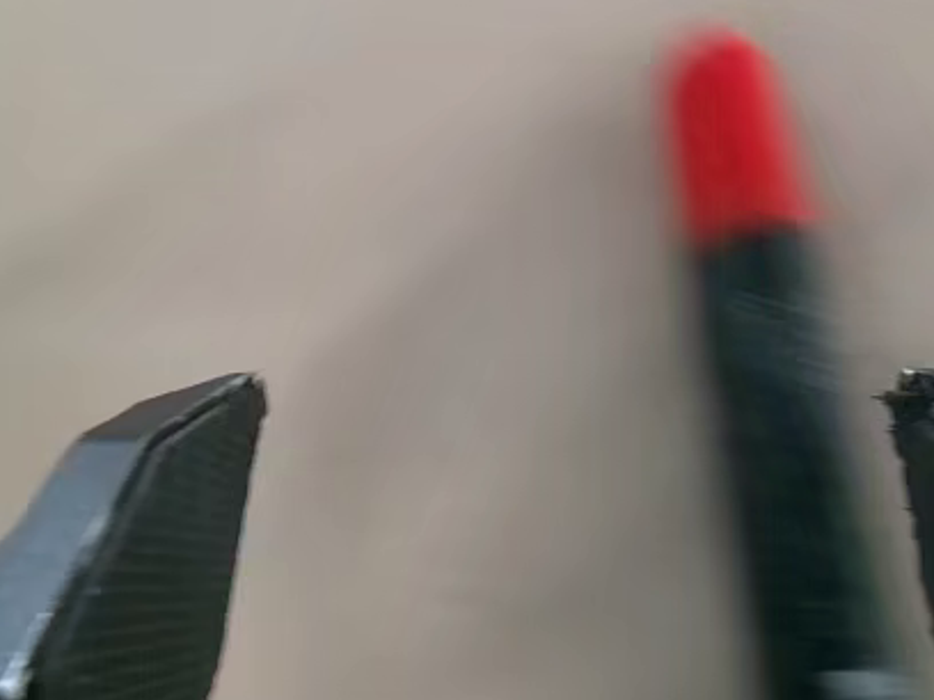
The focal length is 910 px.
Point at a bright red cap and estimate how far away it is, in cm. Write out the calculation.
Position in the image: (740, 181)
Edges: (671, 146), (788, 122)
Size in the image = sqrt((788 - 671)**2 + (146 - 122)**2) = 119 px
Actual size ~ 1.6 cm
Distance from the camera = focal length * actual size / size in the image = 910 * 1.6 / 119 = 12.2 cm
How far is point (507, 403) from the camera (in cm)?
11.4
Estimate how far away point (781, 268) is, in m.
0.115
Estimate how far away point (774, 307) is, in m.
0.114
